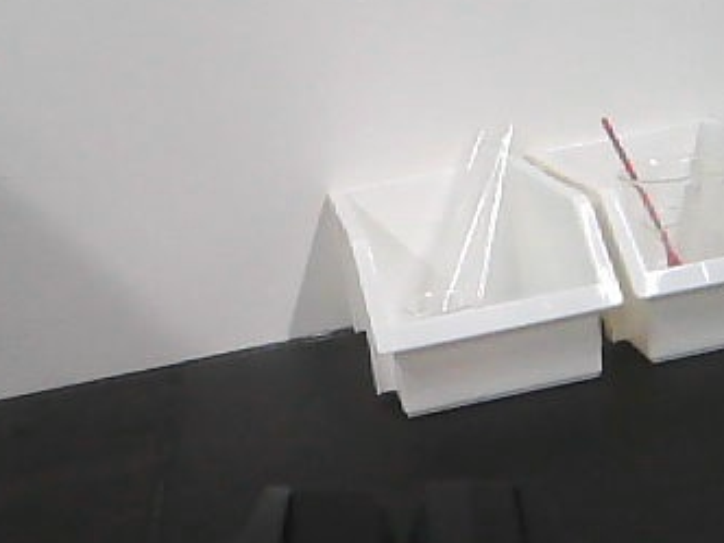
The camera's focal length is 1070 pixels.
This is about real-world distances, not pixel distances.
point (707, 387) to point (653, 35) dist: 328 mm
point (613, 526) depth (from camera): 501 mm
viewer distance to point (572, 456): 574 mm
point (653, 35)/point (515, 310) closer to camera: Point (515, 310)
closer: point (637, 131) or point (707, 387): Point (707, 387)
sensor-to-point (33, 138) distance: 797 mm
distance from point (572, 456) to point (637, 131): 366 mm
